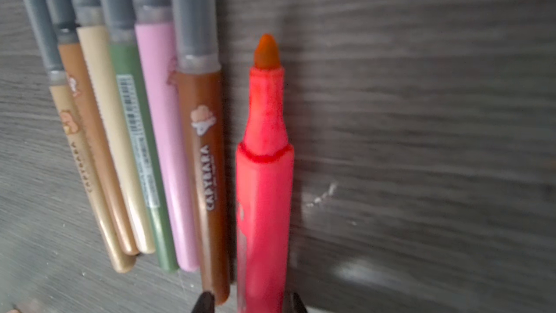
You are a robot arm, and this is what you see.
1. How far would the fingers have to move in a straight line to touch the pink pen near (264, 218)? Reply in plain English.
The distance separating the pink pen near (264, 218) from the fingertips is 3.5 cm.
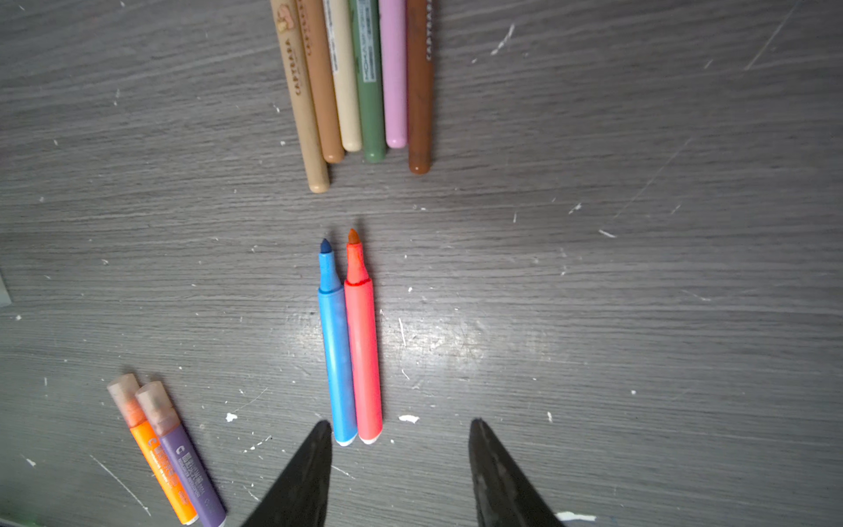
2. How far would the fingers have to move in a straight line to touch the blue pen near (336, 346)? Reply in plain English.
The distance separating the blue pen near (336, 346) from the fingertips is 7.9 cm.
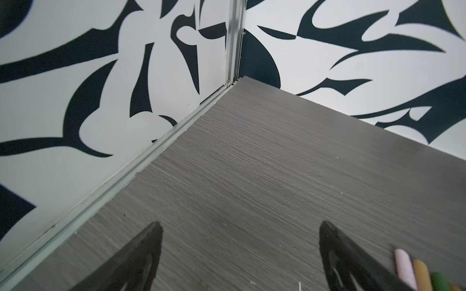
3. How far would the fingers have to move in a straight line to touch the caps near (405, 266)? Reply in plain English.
The distance separating the caps near (405, 266) from the fingertips is 23.7 cm.
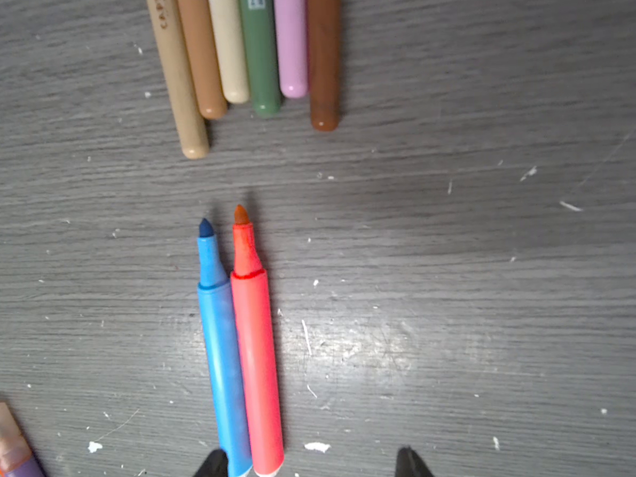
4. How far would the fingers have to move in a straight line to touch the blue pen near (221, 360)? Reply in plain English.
The distance separating the blue pen near (221, 360) from the fingertips is 7.4 cm.
